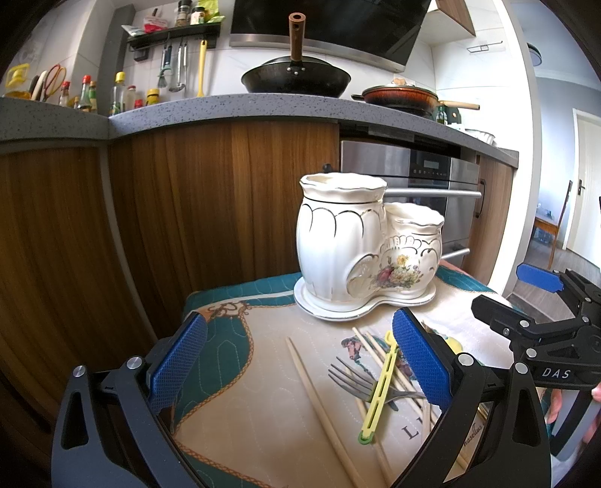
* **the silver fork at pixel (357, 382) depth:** 17.6cm
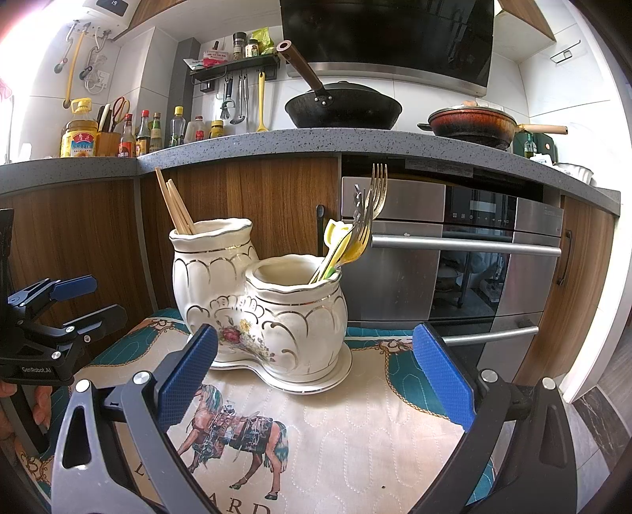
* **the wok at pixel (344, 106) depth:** 53.8cm
